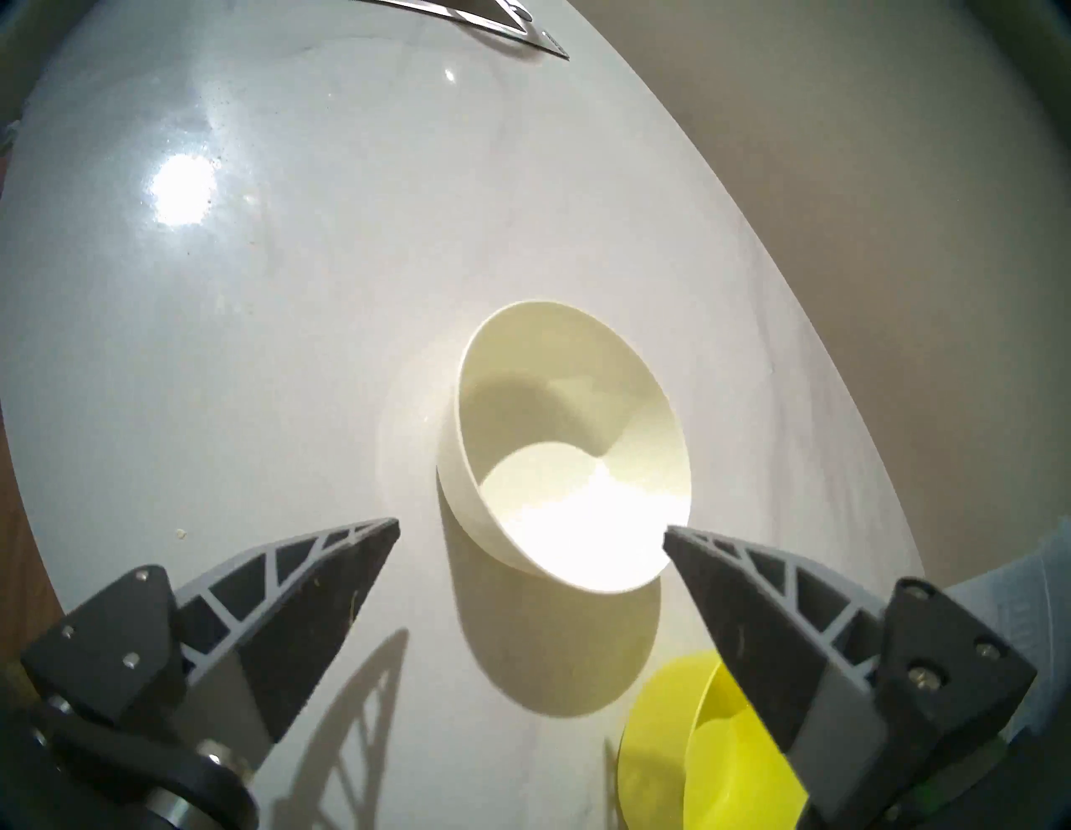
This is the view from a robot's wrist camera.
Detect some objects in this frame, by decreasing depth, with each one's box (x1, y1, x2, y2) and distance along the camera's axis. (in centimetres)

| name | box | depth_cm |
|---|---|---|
| white bowl | [438, 301, 691, 593] | 20.7 |
| yellow bowl | [617, 651, 807, 830] | 17.8 |

